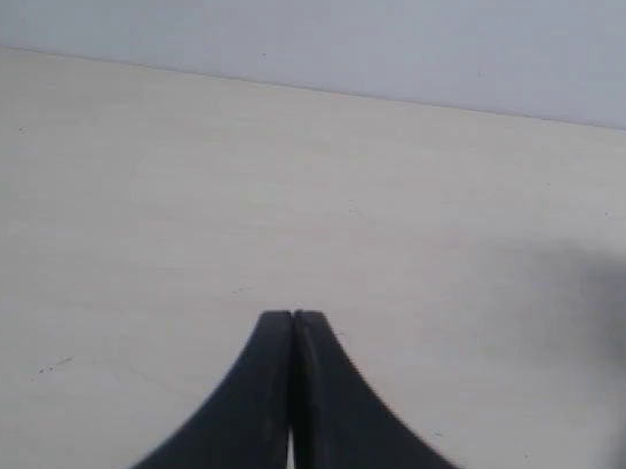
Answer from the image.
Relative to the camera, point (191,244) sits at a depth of 16 inches.
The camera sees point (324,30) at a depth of 24 inches.
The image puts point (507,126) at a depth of 26 inches.
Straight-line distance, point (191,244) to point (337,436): 14 inches.
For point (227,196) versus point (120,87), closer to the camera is point (227,196).
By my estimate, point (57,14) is 24 inches from the camera.
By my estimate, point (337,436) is 3 inches from the camera.
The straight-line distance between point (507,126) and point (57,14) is 20 inches.
